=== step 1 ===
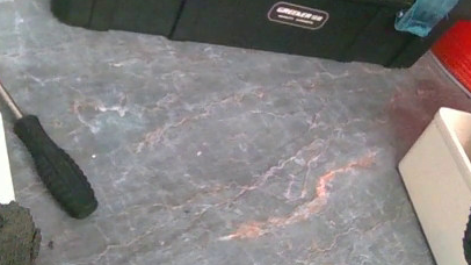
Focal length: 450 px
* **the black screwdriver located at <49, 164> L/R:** left
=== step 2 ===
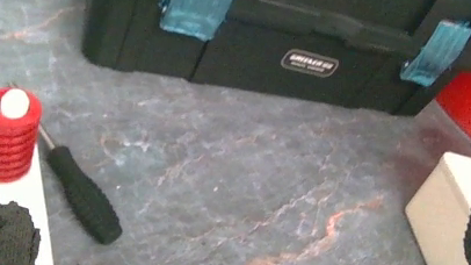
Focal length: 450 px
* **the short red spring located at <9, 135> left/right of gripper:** left
